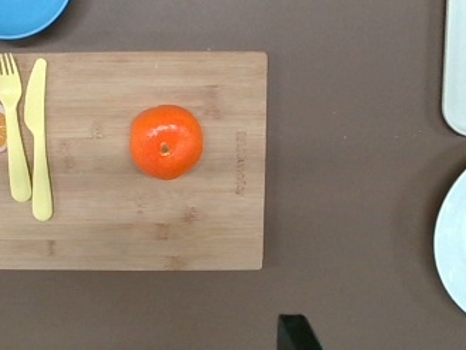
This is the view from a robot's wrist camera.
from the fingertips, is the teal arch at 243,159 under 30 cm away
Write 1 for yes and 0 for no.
There isn't a teal arch in this view.

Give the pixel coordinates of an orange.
165,142

